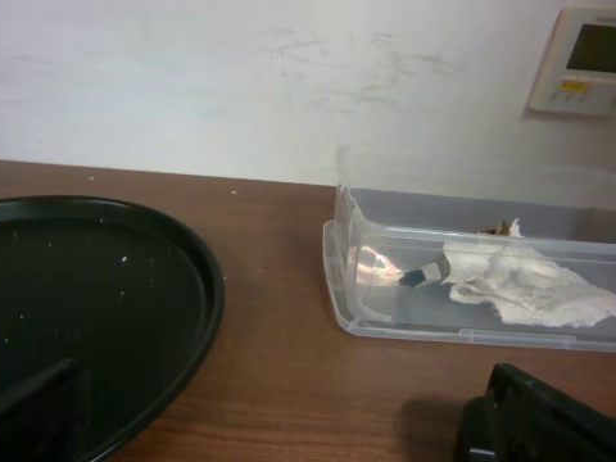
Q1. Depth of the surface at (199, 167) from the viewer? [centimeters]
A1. About 61.3 cm.

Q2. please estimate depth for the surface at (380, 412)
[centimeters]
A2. About 29.3 cm.

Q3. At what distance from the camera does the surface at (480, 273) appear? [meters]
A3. About 0.341 m.

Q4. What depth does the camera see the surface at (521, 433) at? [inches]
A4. About 3.3 in.

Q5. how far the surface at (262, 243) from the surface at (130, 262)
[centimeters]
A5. About 14.2 cm.

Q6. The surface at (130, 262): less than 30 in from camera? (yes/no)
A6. Yes.

